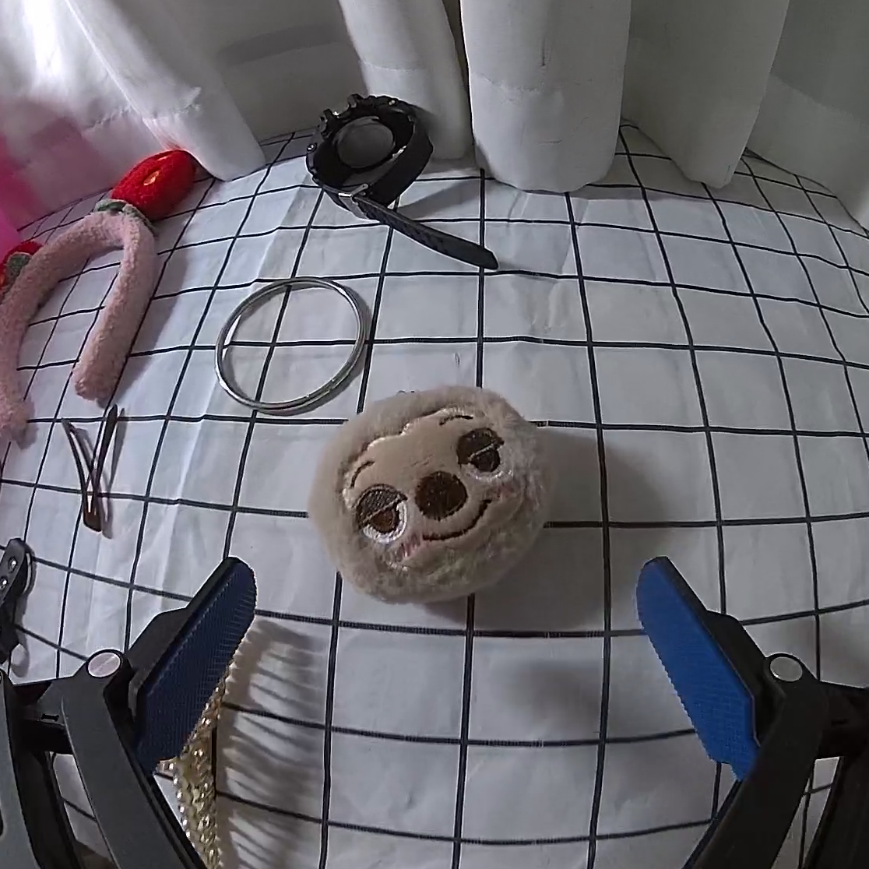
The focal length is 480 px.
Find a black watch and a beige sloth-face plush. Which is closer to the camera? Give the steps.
Black watch: at (367, 154), depth ≈ 24.1 cm
Beige sloth-face plush: at (428, 499), depth ≈ 13.2 cm
Comparison: 13.2 < 24.1
Closer: beige sloth-face plush
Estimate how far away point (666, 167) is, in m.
0.24
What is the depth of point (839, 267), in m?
0.21
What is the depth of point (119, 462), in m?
0.19
